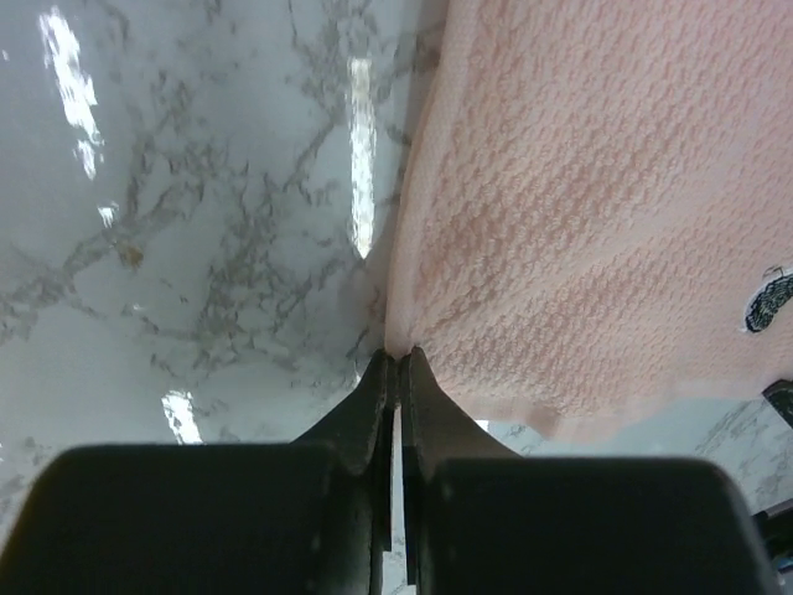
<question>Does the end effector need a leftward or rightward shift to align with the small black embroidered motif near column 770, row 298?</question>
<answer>Right.</answer>
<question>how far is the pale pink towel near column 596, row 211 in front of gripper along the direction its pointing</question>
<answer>3.0 centimeters.</answer>
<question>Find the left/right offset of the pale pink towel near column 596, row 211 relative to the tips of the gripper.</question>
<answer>Right by 5.8 centimeters.</answer>
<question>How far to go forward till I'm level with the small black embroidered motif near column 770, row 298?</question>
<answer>4.7 centimeters.</answer>
